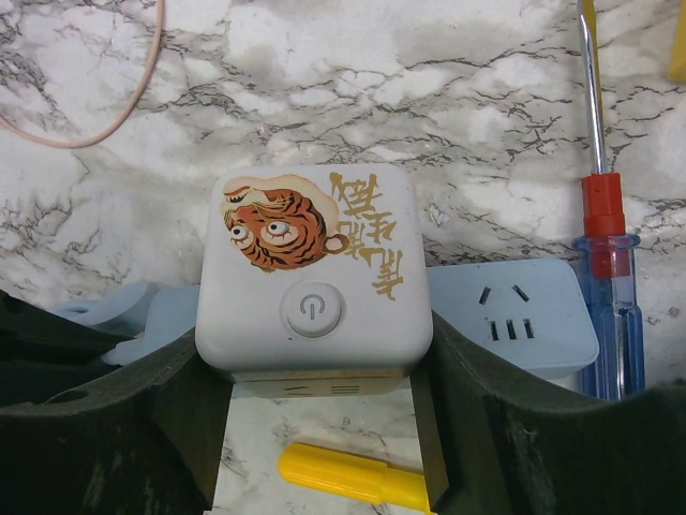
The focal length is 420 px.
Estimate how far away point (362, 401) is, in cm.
21.6
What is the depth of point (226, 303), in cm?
9.8
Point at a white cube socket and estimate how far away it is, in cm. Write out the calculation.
Position in the image: (313, 306)
Endpoints: (202, 284), (426, 277)
Span in pixels = sqrt((426 - 202)^2 + (284 - 277)^2) = 224 px
Actual span: about 5.4 cm
Depth = focal length * actual span / span in pixels = 420 * 5.4 / 224 = 10.1 cm
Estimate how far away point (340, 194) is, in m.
0.114
